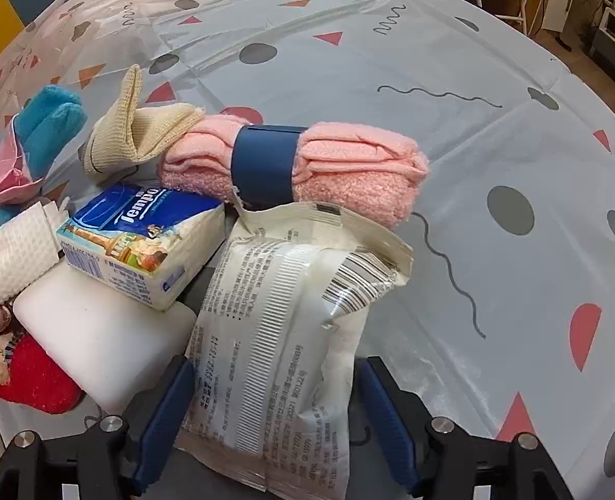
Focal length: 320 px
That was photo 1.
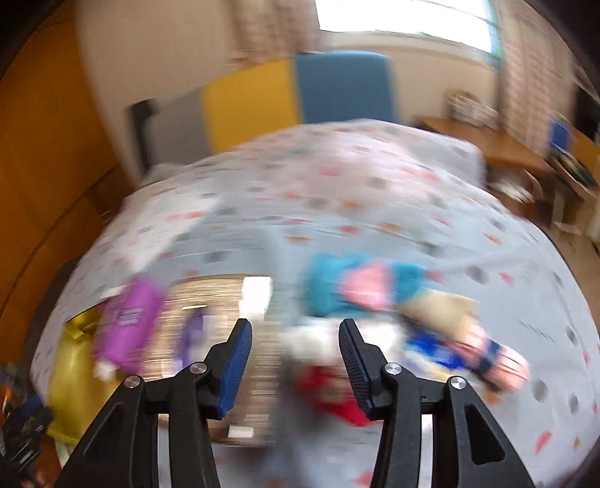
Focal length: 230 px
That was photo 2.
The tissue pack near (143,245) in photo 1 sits 11.4 centimetres from the camera.
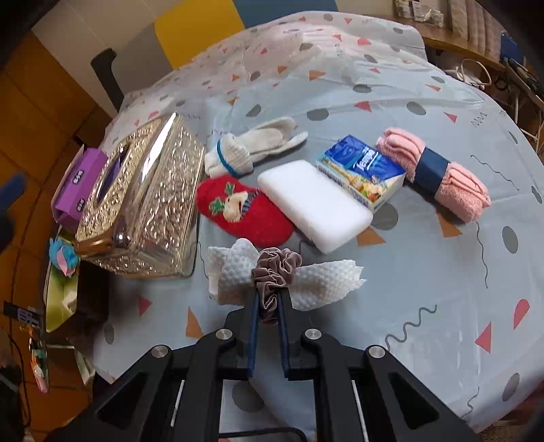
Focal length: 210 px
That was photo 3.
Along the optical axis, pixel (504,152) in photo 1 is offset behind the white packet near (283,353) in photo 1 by 7.0 centimetres.
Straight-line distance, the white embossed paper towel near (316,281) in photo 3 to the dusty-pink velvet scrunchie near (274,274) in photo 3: 2.7 centimetres.
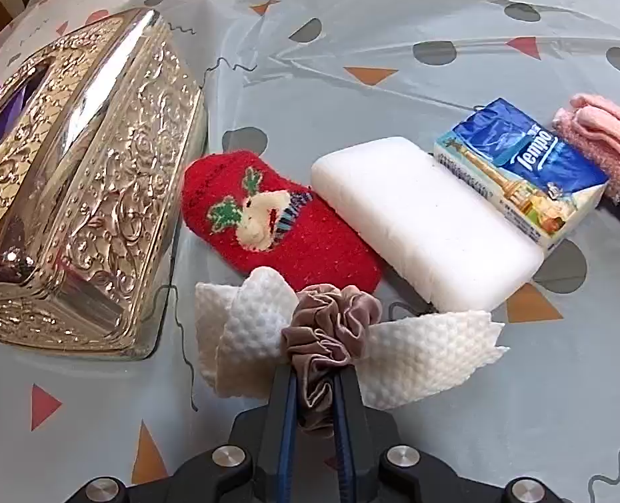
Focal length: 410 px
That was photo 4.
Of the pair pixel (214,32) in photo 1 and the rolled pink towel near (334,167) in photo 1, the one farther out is pixel (214,32) in photo 1.
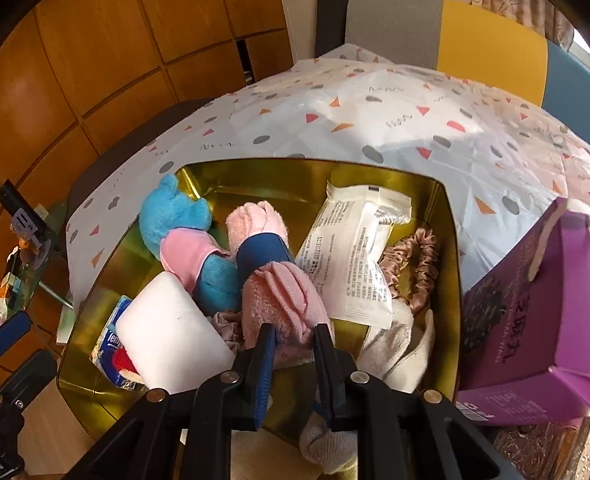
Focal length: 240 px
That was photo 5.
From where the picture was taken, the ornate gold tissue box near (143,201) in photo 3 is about 14.8 centimetres away.
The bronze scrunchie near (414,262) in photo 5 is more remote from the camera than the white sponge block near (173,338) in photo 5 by 6.8 centimetres.
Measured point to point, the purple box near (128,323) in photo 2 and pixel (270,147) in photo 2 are 72.4 centimetres apart.
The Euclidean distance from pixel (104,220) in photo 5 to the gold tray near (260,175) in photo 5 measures 30.6 centimetres.
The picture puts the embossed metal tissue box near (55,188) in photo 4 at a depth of 12.6 centimetres.
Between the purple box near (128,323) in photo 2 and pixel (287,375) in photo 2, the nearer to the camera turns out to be the purple box near (128,323) in photo 2.
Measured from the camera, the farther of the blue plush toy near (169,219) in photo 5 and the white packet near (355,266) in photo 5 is the blue plush toy.
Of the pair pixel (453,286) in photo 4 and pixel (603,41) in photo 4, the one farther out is pixel (603,41) in photo 4.
